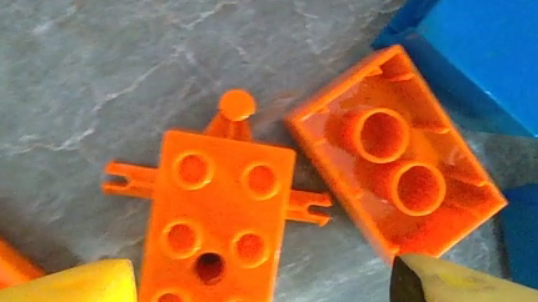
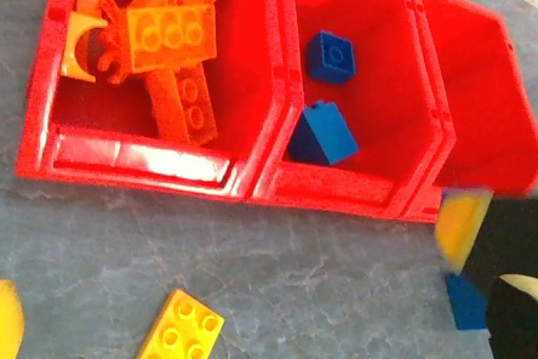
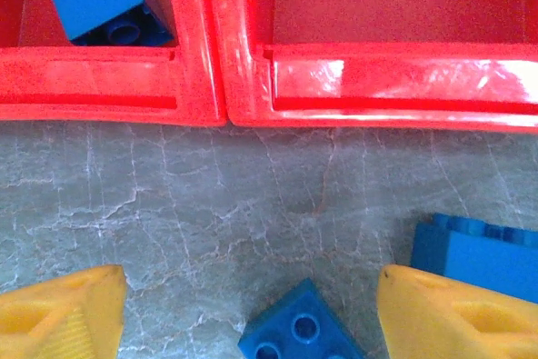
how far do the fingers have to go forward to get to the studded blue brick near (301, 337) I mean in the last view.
0.8 centimetres
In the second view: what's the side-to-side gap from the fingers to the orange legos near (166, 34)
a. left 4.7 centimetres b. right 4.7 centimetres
a
